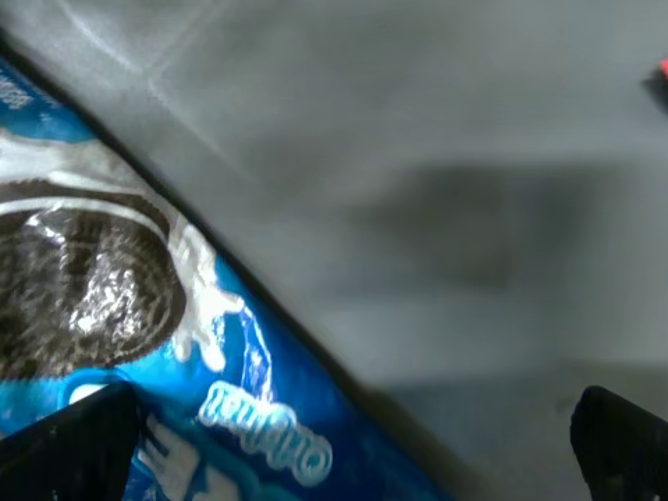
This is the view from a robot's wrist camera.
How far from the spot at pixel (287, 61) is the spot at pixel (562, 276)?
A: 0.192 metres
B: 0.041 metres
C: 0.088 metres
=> C
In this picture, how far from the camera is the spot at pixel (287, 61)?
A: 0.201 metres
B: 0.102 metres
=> B
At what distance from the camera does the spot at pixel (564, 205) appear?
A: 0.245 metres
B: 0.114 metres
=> B
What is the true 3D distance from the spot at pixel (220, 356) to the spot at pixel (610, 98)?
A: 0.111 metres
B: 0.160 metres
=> A
